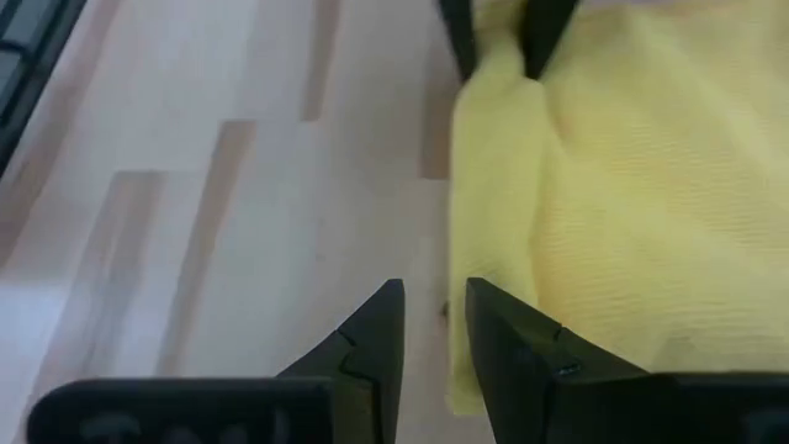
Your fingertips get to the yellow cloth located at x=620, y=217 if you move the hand seven centimetres to the right, one centimetre up and three centimetres forward.
